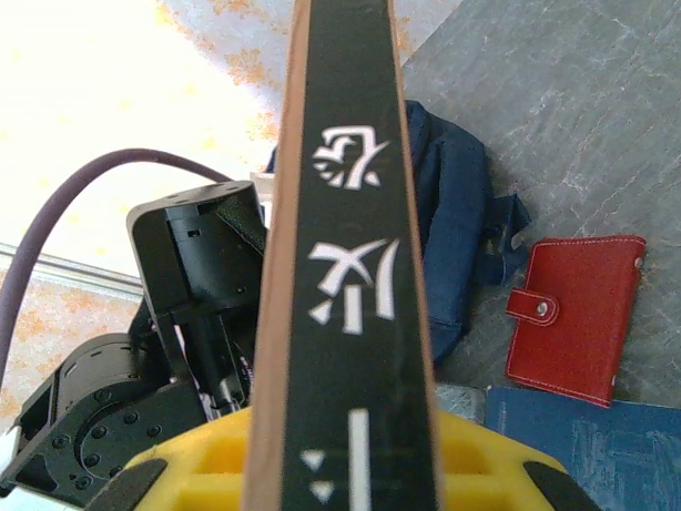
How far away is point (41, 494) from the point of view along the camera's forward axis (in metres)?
0.20

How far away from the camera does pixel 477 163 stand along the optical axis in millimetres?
352

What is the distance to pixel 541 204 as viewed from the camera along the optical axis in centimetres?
33.7

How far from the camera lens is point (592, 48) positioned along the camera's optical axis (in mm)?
340

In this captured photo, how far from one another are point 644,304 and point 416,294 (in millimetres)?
269

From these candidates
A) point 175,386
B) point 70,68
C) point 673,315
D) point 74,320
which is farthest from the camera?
point 74,320

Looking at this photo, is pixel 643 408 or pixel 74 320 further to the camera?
pixel 74 320

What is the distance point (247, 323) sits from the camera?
0.789 feet

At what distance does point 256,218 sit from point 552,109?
27.3 cm

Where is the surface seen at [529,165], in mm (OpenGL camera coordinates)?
(157, 75, -357)

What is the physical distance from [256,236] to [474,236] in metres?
0.17

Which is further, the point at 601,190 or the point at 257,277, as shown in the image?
the point at 601,190

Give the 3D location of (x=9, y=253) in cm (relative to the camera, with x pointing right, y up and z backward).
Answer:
(-60.7, 0.4, -79.1)

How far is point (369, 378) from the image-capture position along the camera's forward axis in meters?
0.05

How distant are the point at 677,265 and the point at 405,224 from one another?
26.9 centimetres

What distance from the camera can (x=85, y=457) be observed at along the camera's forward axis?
201 millimetres

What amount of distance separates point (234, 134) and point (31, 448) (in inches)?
20.33

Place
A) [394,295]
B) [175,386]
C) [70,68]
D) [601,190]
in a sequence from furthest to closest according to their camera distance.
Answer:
[70,68]
[601,190]
[175,386]
[394,295]

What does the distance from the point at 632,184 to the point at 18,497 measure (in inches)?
15.19

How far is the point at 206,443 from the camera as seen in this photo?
69mm

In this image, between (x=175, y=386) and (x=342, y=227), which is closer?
(x=342, y=227)

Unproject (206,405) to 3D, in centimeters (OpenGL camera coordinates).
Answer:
(-7.1, -7.9, -22.9)

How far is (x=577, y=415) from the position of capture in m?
0.27
